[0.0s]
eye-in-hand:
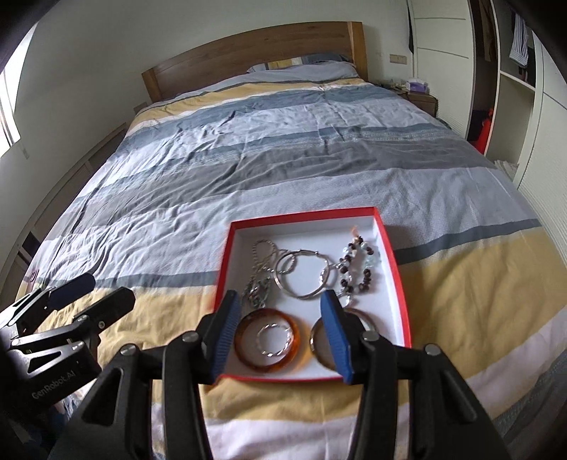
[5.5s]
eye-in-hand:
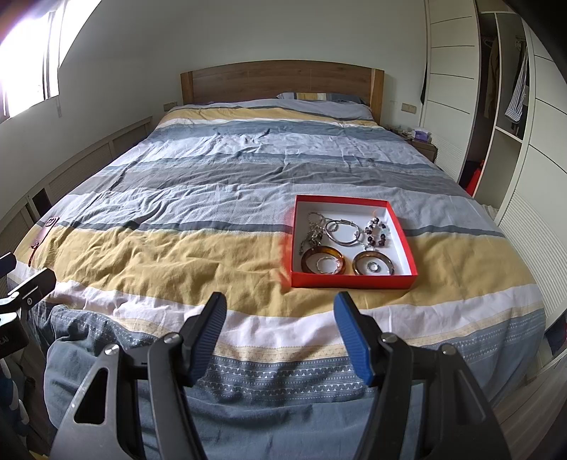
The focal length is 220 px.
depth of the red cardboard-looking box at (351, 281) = 302mm
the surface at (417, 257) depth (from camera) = 351mm
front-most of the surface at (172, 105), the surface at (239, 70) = the surface at (239, 70)
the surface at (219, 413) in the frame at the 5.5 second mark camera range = 179mm
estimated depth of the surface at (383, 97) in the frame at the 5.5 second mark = 1560mm
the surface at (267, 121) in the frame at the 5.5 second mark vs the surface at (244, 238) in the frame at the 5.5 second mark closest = the surface at (244, 238) in the frame at the 5.5 second mark
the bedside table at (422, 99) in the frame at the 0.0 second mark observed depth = 1120mm
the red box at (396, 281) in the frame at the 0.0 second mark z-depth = 210mm
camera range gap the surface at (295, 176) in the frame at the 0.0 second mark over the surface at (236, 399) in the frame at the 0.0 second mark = 233mm
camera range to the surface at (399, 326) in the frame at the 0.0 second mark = 195mm
